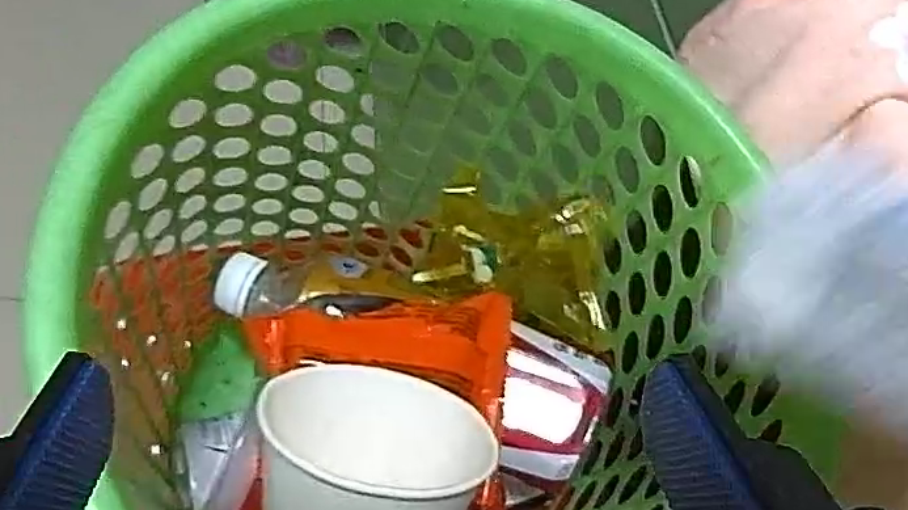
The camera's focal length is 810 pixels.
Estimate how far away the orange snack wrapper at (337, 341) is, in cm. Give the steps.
True size ≈ 9.7 cm
Endpoints: (242, 327), (505, 367)
Size in the image = √((505 − 242)² + (367 − 327)²) = 266 px
Depth = focal length × true size ÷ size in the image = 810 × 9.7 ÷ 266 = 29.5 cm
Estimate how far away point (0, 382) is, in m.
0.831
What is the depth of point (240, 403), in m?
0.294
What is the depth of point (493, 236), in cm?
34.2
